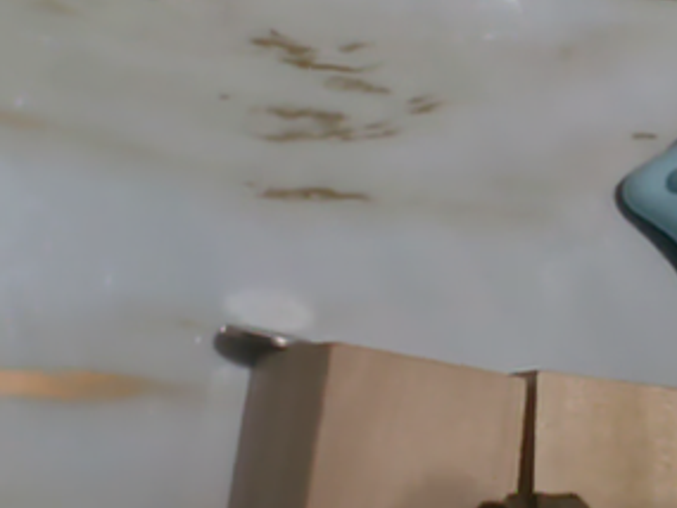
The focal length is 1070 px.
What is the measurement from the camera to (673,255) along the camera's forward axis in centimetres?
30.9

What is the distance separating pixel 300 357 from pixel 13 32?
10.2cm

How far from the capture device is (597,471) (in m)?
0.232

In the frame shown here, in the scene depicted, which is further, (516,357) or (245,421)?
(516,357)

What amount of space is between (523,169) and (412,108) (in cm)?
3.6

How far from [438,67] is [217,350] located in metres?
0.099

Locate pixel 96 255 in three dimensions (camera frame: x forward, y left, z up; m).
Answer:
(0.249, 0.056, 0.000)

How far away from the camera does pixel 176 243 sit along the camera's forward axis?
0.257 metres

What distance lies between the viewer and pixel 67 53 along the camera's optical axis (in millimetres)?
255

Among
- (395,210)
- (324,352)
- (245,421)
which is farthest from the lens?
(395,210)

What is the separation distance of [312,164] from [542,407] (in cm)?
8.7

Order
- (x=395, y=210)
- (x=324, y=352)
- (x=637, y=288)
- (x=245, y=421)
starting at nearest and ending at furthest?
(x=324, y=352) < (x=245, y=421) < (x=395, y=210) < (x=637, y=288)

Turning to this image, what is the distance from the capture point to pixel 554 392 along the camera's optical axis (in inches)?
9.11

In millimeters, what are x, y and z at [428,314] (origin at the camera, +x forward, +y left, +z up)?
(278, -23, -16)

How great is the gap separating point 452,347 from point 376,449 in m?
0.070

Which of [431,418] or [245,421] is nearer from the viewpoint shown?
[431,418]

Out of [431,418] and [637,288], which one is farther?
[637,288]

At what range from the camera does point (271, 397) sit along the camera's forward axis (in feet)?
0.785

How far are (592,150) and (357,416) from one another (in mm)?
131

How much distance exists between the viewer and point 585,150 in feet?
0.999

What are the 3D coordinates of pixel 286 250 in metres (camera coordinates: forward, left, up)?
(0.267, 0.013, 0.001)

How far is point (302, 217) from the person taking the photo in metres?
0.270

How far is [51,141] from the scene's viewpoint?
0.821ft
